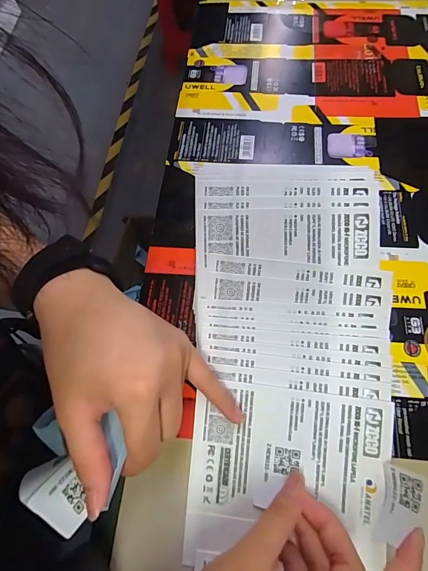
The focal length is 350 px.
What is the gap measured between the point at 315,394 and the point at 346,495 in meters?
0.061

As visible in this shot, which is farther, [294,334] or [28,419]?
[28,419]

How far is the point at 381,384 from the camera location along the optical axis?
0.218m

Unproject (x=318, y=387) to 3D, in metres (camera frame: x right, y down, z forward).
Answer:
(0.066, 0.062, 0.225)

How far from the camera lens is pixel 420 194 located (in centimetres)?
30.2

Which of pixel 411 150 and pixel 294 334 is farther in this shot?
pixel 411 150

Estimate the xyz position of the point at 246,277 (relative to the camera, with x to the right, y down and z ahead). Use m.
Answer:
(0.022, -0.006, 0.235)

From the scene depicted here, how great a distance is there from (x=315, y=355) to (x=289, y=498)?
0.081 metres

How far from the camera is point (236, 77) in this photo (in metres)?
0.375

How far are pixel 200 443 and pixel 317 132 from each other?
29.9 cm

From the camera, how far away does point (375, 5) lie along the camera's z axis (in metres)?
0.393

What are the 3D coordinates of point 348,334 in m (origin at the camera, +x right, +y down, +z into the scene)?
(0.086, 0.030, 0.225)

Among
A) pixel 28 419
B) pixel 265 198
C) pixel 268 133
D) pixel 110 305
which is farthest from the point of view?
pixel 268 133

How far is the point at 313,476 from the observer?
22.7cm

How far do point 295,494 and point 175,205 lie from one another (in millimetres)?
238

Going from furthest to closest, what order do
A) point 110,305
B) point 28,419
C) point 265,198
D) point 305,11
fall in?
point 305,11 → point 28,419 → point 265,198 → point 110,305

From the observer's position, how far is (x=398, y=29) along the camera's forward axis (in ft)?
1.237

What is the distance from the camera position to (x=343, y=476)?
0.735ft

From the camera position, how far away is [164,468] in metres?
0.262

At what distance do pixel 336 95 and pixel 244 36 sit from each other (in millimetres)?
147

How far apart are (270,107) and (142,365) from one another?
0.991ft

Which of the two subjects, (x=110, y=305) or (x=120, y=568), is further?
(x=120, y=568)

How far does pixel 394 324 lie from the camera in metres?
0.269
